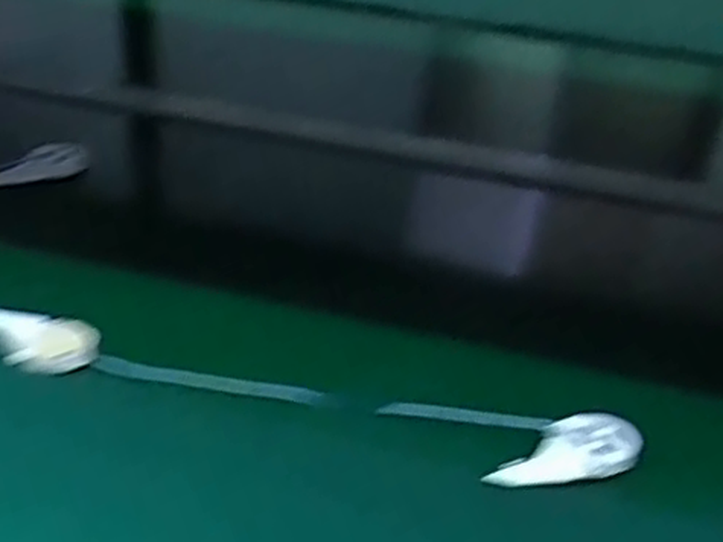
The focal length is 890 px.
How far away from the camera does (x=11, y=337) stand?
1.886 feet

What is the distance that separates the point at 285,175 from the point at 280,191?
4.3 centimetres

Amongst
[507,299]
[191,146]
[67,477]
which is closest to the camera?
[67,477]

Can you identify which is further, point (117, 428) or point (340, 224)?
point (340, 224)

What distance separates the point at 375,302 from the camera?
1958mm

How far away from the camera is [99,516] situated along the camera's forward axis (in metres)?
0.532

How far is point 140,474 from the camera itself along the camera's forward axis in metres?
0.542

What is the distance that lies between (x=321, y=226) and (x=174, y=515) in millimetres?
1329

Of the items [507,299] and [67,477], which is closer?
[67,477]

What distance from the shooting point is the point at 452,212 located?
180.8cm

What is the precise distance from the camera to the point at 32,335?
575mm

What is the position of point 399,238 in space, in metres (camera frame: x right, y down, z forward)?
(0.080, -0.069, 1.862)

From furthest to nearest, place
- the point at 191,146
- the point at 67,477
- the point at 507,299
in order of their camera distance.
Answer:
1. the point at 507,299
2. the point at 191,146
3. the point at 67,477

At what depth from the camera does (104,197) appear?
1.543 meters

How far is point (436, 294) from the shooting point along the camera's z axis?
1.872m

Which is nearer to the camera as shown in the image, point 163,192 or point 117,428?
point 117,428

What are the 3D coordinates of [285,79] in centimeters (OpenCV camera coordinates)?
(-21.3, -53.5, 247.5)

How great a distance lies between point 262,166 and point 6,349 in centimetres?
113.8

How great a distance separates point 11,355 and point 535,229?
1.185 metres

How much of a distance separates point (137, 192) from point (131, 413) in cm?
102.3

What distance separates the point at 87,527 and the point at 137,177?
105.3 centimetres

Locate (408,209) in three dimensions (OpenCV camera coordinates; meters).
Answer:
(0.101, -0.132, 1.902)

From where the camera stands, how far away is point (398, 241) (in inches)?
73.48
